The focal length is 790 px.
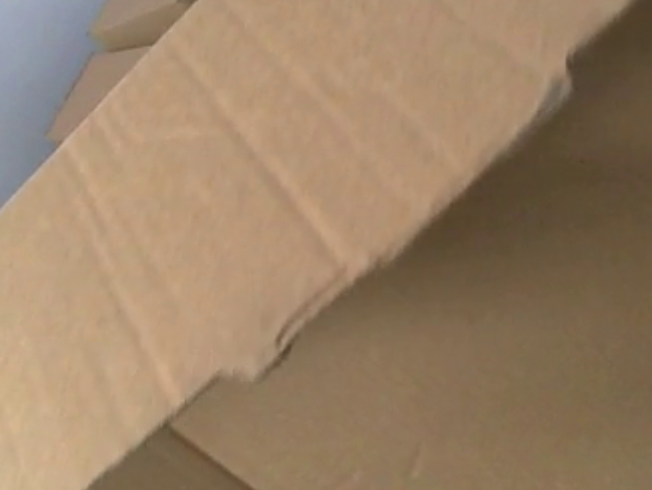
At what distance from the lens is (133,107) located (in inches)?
5.29

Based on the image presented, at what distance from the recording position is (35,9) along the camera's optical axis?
0.807 meters

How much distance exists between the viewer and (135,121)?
13.3 cm

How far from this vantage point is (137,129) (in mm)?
132

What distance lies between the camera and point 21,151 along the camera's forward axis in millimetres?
802

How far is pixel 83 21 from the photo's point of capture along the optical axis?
841mm

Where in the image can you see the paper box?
(574, 338)

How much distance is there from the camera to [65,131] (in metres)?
0.667

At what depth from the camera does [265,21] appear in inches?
4.87

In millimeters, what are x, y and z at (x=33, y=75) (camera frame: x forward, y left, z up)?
(809, 303, 175)
